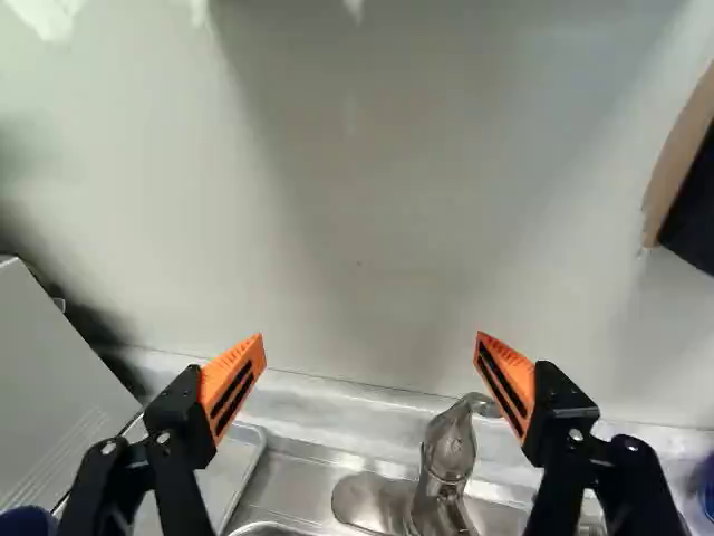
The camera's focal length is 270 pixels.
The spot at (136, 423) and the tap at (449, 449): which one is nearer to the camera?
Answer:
The tap at (449, 449).
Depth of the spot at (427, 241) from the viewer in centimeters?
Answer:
25.2 cm.
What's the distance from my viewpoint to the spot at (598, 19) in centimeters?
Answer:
15.1 cm.
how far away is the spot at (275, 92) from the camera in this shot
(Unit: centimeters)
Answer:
21.0 cm.
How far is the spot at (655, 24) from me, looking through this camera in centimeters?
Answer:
14.6 cm.
